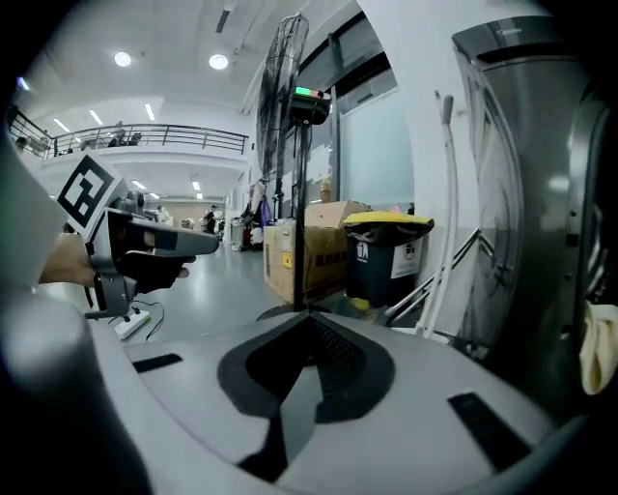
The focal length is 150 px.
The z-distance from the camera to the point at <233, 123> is 3.91m.
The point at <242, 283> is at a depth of 1.15m.
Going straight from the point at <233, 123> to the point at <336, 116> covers 4.55m.
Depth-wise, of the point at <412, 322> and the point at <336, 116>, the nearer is the point at <412, 322>.
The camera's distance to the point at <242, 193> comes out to 4.46m.
